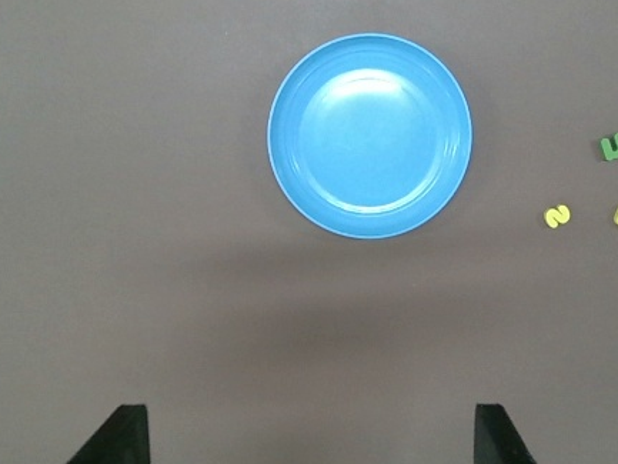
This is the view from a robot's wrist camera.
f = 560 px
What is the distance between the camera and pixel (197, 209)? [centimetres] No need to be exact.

About 58 centimetres from the camera.

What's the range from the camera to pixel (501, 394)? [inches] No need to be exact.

Close to 24 inches.

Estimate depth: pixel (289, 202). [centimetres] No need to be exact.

57 centimetres from the camera.

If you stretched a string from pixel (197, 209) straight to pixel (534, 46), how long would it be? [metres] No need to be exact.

Close to 0.38 metres.

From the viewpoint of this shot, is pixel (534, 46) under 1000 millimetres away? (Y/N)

Y

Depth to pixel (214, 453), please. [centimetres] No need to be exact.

I'd estimate 64 centimetres.

